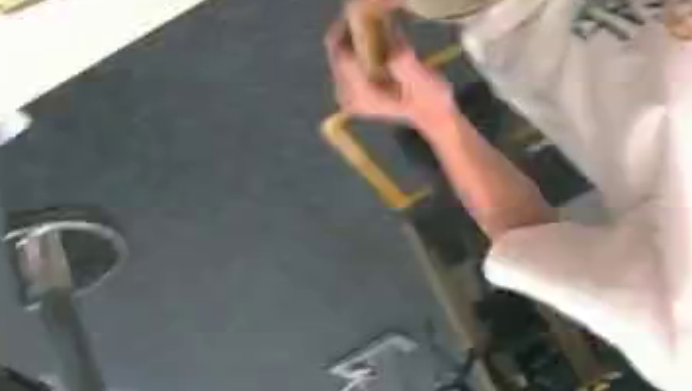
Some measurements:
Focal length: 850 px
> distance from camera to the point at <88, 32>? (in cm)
53.2
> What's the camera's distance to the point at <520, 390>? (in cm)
190.5
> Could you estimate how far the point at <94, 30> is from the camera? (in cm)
53.4
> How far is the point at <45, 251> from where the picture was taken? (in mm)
1955
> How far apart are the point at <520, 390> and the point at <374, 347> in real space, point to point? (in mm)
1598
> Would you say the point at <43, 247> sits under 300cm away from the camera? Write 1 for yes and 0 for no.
1
